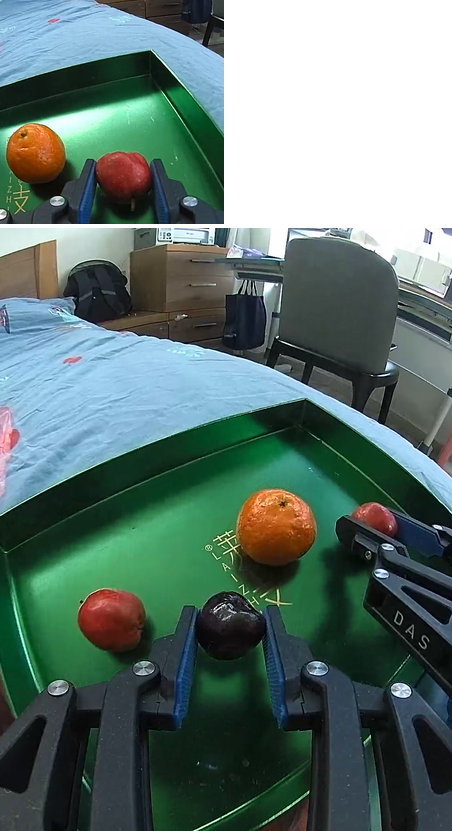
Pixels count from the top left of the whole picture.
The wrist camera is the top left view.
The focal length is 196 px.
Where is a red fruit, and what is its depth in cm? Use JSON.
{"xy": [123, 176], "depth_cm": 9.9}
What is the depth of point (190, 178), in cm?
12.9
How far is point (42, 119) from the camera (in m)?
0.189
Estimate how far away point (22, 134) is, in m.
0.120
